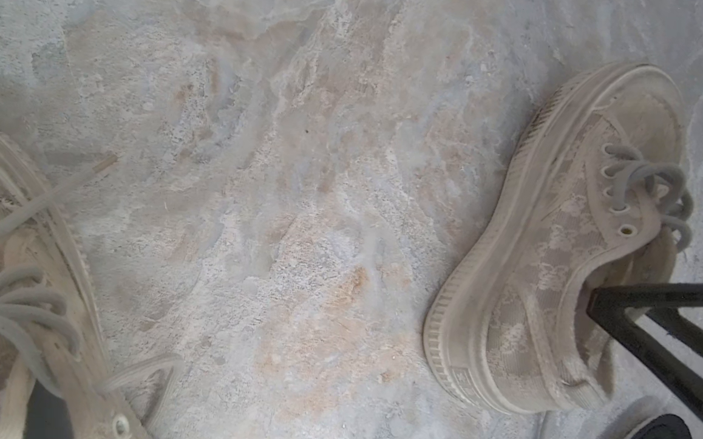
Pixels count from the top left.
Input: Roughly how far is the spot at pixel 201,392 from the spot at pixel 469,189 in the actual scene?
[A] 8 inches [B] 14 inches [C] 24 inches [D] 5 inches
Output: A
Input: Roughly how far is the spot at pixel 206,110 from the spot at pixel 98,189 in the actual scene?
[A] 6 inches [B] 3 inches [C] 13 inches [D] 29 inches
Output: B
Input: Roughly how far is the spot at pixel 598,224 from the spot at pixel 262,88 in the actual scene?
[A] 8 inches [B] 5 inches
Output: A
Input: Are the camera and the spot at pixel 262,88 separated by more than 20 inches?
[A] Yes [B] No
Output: B
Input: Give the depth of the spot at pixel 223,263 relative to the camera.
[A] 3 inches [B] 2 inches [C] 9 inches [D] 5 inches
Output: C
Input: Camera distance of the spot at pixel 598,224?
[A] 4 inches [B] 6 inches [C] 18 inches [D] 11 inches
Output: D
